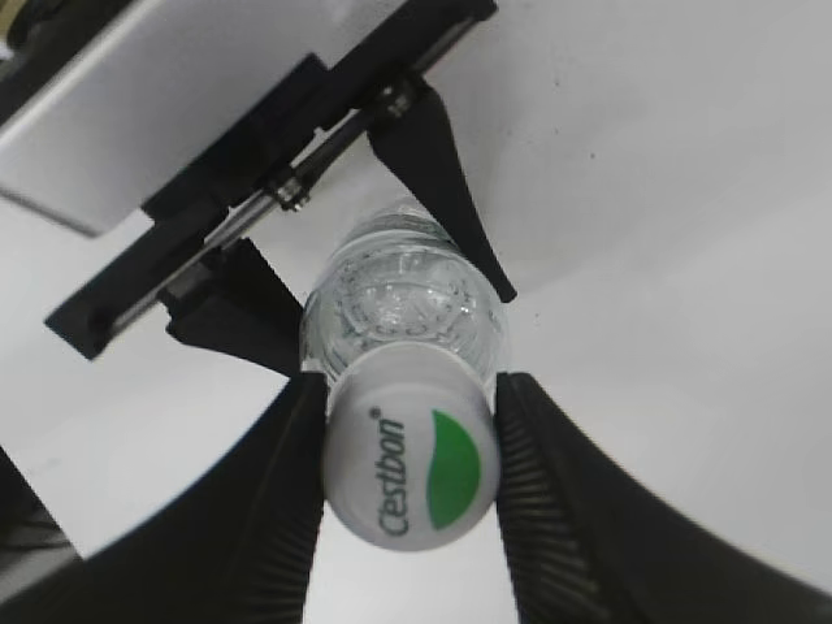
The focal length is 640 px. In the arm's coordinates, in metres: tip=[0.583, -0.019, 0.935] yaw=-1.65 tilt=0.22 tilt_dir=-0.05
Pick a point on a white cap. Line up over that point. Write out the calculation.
White cap: at (411, 446)
Spot straight below the gripper: (412, 422)
Error right in the picture: about -0.001 m
Error up in the picture: about 0.004 m
Picture right, in the arm's axes = (cos(yaw), sin(yaw)) = (cos(-1.65), sin(-1.65)) = (-0.079, -0.997)
Picture up, in the arm's axes = (-sin(yaw), cos(yaw)) = (0.997, -0.079)
Move = error right * picture right + error up * picture up = -0.001 * (-0.079, -0.997) + 0.004 * (0.997, -0.079) = (0.004, 0.001) m
Goal = tip + move = (0.583, -0.019) + (0.004, 0.001) = (0.587, -0.018) m
Length of the move = sqrt(0.004^2 + 0.001^2) = 0.004 m
Lined up before the move (within 0.02 m)? 0.004 < 0.02, so yes
